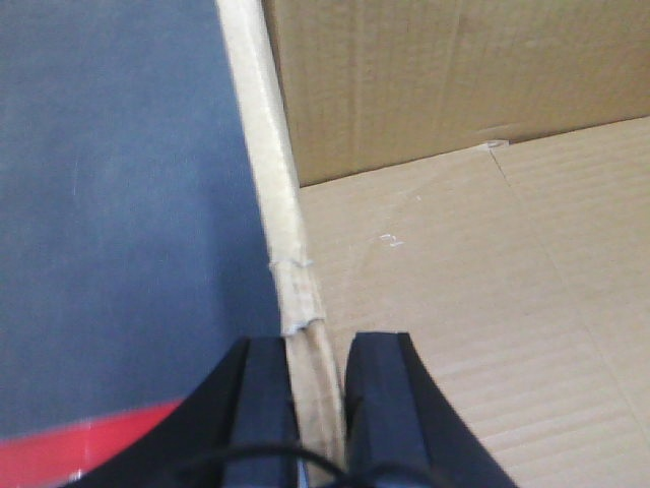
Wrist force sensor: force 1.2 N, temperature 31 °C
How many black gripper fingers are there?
There are two black gripper fingers.
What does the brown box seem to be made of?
It seems to be made of corrugated cardboard.
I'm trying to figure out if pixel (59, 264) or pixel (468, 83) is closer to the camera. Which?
pixel (468, 83)
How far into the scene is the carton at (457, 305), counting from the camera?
290mm
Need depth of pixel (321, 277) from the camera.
307mm
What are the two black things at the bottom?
Gripper fingers
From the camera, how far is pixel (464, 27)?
253mm
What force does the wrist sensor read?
1.2 N
